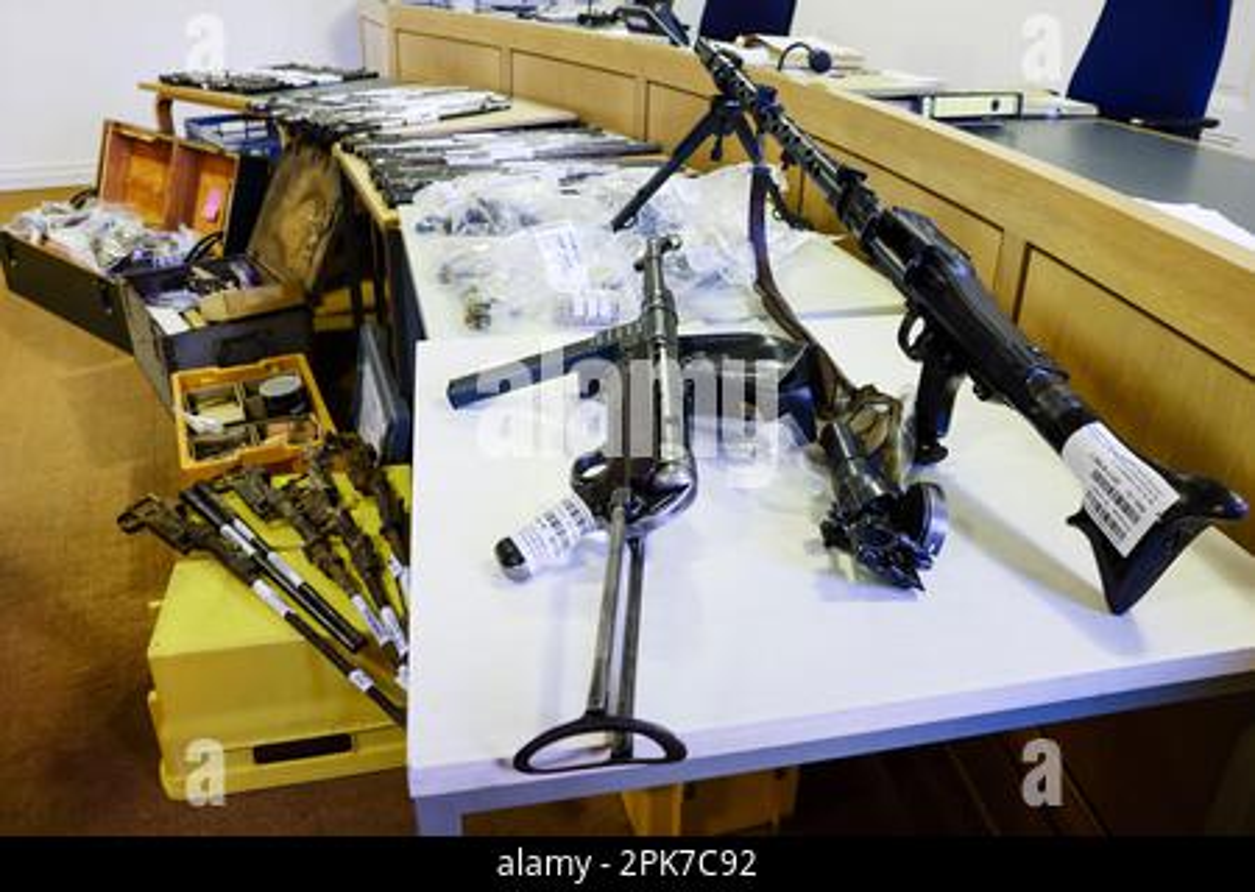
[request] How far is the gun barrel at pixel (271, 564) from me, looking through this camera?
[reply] That's 212 cm.
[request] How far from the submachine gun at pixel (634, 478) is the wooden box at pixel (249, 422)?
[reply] Somewhere around 143 cm.
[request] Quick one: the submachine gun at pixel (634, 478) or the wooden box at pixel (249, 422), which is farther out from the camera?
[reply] the wooden box
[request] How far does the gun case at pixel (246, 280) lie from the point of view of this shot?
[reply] Roughly 311 cm from the viewpoint.
